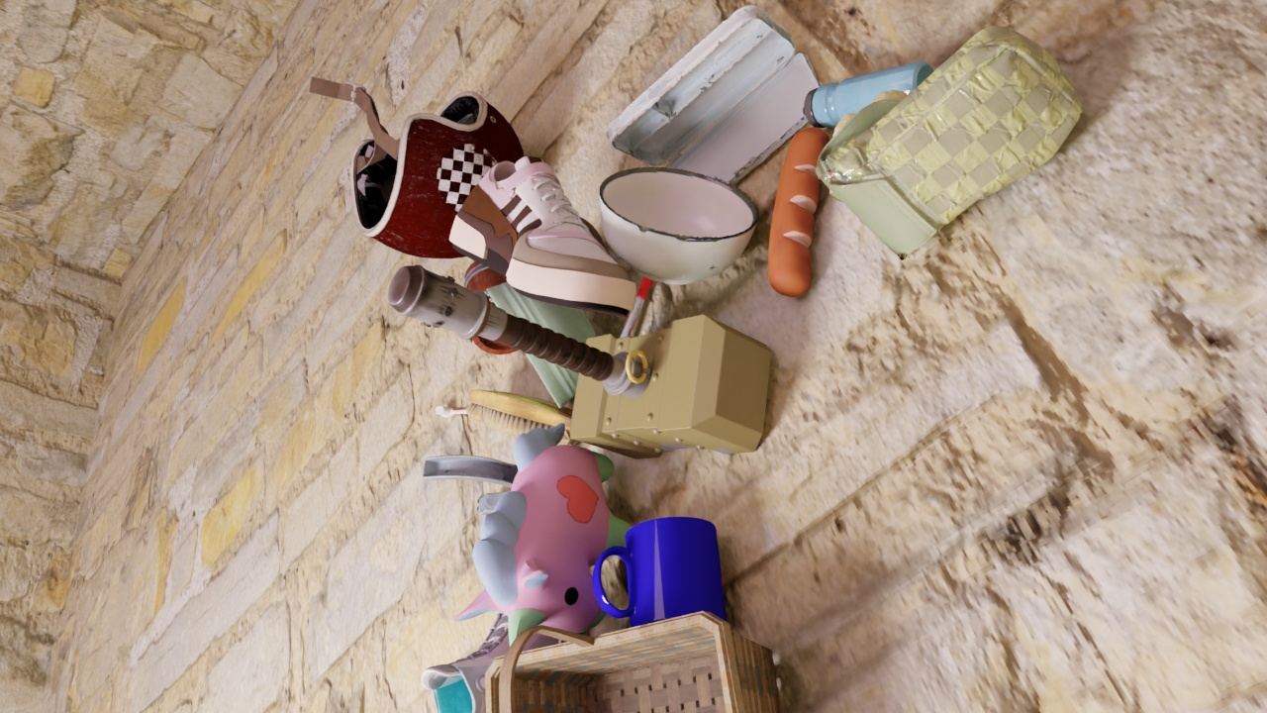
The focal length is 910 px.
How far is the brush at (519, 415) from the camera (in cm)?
102.6
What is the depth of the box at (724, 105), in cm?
91.8
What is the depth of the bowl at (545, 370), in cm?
97.4
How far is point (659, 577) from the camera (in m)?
0.719
